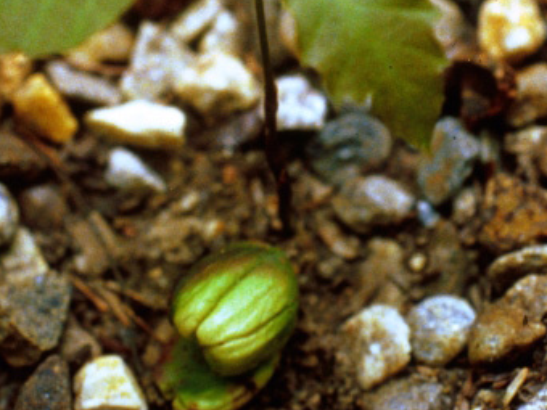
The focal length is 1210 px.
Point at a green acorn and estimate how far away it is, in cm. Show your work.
Location: (238, 306)
Endpoints: (205, 360), (277, 250)
Size in the image = sqrt((277 - 205)^2 + (360 - 250)^2) = 131 px
Real size: about 2.1 cm
Depth = focal length * real size / size in the image = 1210 * 2.1 / 131 = 19.4 cm
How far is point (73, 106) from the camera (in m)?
0.236
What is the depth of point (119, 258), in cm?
22.3
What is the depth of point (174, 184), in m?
0.231
